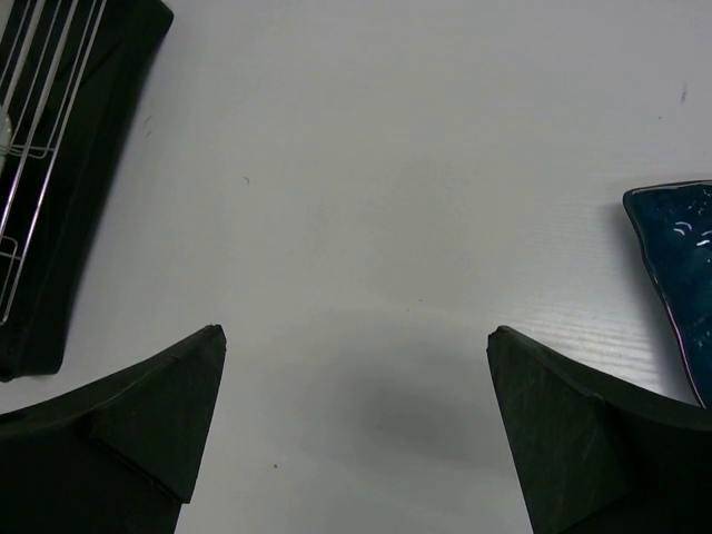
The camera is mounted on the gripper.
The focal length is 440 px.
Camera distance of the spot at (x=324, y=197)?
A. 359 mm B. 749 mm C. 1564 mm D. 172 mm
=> A
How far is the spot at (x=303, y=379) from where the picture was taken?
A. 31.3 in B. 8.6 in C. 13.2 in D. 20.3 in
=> C
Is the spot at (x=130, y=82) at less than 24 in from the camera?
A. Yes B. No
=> A
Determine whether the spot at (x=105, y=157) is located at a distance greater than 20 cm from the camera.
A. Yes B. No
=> A
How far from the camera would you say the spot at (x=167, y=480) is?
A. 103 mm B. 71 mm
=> A
